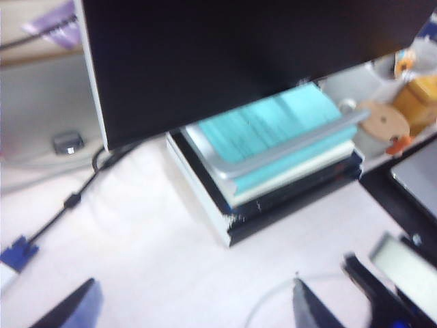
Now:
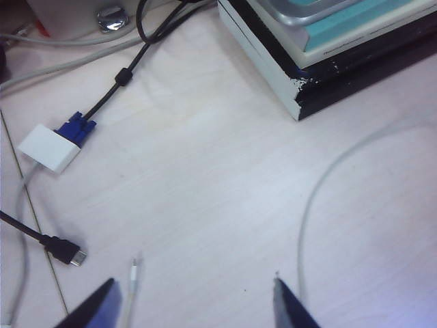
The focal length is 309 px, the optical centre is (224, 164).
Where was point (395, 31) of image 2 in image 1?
[304, 177]
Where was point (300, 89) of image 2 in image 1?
[230, 224]
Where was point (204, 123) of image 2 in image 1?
[145, 248]
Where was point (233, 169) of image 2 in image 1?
[170, 295]
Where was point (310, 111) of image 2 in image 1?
[238, 239]
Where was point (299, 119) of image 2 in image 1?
[230, 246]
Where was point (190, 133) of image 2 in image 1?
[131, 258]
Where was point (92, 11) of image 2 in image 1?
[48, 137]
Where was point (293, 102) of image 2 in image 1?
[225, 232]
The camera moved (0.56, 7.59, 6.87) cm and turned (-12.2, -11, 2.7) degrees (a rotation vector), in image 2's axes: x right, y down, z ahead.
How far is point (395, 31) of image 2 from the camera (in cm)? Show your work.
Same point in image 1: (304, 177)
Lens distortion: small
With the camera's turn undone = (304, 177) rotated by (12.2, 11, -2.7) degrees = (373, 103)
Parallax in y = 103 - 31 = 72 px
Pixels from centre = 103 - 164 = -61 px
Depth = (focal length * move down - pixels from centre * move ahead) / parallax = (309 * 7.59 - (-61) * 6.87) / 72 = (2345.31 - (-419.07)) / 72 = 2764.38 / 72 = 38.4 cm
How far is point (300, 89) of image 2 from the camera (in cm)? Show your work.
Same point in image 1: (230, 224)
Lens distortion: small
With the camera's turn undone = (230, 224) rotated by (12.2, 11, -2.7) degrees = (291, 156)
Parallax in y = 156 - 89 = 67 px
Pixels from centre = 156 - 164 = -8 px
Depth = (focal length * move down - pixels from centre * move ahead) / parallax = (309 * 7.59 - (-8) * 6.87) / 67 = (2345.31 - (-54.96)) / 67 = 2400.27 / 67 = 35.8 cm
